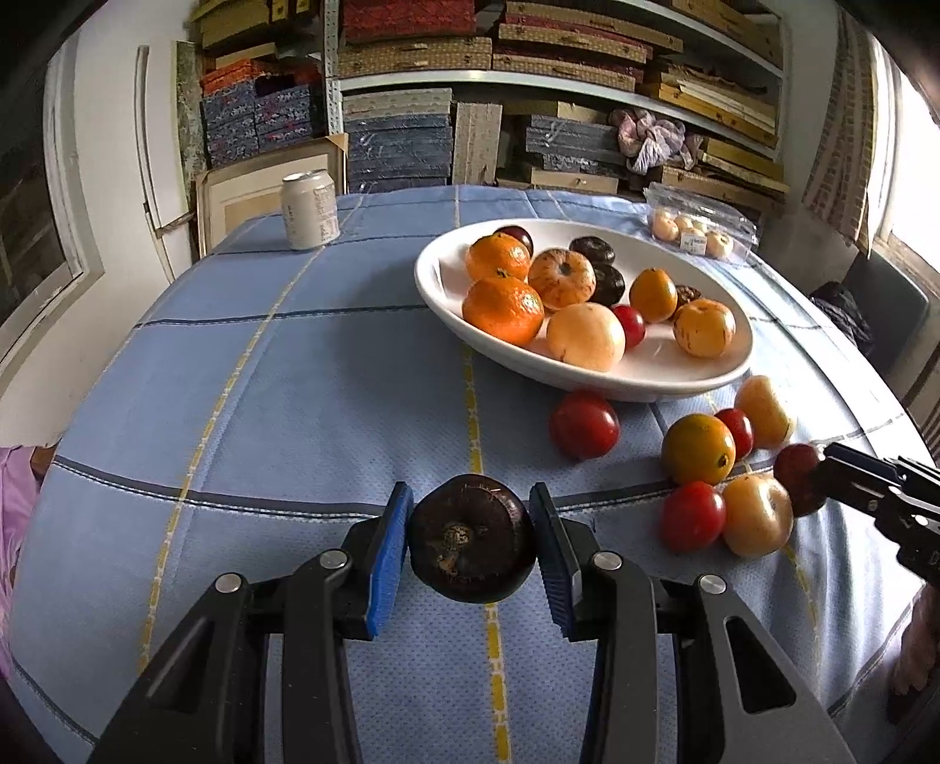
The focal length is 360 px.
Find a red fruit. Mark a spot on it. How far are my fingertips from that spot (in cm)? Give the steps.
Where the fingertips would meet: at (471, 494), depth: about 13.1 cm
Red fruit: at (582, 425), depth: about 15.6 cm
Forward = object depth - fingertip depth = 15.6 - 13.1 = 2.5 cm
Right of the fingertips: about 4.9 cm
Down from the fingertips: about -2.3 cm
Distance = sqrt(forward^2 + right^2 + down^2) = sqrt(2.5^2 + 4.9^2 + (-2.3)^2) = 6.0 cm
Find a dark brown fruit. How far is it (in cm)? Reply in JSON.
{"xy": [471, 537], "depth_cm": 10.2}
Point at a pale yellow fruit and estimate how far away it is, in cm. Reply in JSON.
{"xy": [586, 332], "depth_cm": 18.5}
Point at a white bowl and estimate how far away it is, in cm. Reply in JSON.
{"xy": [657, 369], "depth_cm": 20.7}
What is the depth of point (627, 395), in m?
0.165
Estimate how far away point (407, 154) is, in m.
1.087
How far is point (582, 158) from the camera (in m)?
1.088
